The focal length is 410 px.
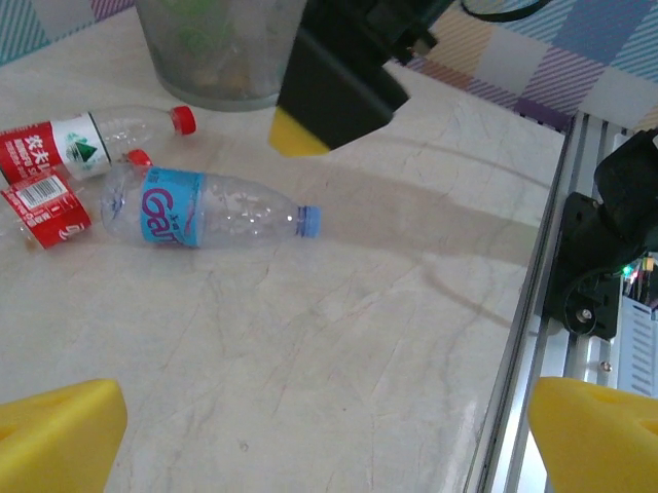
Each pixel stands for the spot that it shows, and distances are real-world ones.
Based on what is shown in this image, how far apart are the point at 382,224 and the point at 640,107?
1.568ft

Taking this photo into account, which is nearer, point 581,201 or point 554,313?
point 554,313

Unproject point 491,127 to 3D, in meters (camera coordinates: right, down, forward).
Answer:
(0.248, -0.176, 0.589)

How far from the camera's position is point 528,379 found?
367 mm

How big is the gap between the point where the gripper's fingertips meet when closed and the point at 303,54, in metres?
0.15

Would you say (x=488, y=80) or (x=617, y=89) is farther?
(x=488, y=80)

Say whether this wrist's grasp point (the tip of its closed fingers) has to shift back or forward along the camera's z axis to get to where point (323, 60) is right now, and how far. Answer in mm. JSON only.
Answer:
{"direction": "forward", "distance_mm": 87}

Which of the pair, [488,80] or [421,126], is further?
[488,80]

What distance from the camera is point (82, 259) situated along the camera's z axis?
0.38 m

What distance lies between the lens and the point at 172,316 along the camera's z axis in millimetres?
359

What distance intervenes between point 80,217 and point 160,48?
246 mm

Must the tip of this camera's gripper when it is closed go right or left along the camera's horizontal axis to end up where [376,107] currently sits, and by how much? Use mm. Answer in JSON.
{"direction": "right", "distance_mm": 24}

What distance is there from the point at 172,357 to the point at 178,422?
5.3 centimetres

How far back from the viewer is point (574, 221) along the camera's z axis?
0.48 m

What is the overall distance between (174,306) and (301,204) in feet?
0.57

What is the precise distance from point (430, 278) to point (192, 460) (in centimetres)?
27.2

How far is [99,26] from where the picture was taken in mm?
612

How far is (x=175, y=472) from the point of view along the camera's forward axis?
0.29 m

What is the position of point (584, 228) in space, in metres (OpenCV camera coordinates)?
(0.279, -0.021, 0.427)

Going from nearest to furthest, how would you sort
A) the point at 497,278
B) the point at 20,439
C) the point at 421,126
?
the point at 20,439, the point at 497,278, the point at 421,126

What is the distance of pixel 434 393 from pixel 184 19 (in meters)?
0.46

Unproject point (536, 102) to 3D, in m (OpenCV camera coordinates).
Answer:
(0.356, -0.244, 0.669)

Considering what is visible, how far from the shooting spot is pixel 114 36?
0.60m

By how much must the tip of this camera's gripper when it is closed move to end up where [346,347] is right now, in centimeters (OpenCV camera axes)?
(2.1, 5.5, 27.1)

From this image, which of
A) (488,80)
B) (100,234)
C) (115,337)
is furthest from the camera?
(488,80)

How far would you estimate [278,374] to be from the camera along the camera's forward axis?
34.2 centimetres

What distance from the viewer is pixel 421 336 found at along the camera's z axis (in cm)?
37.9
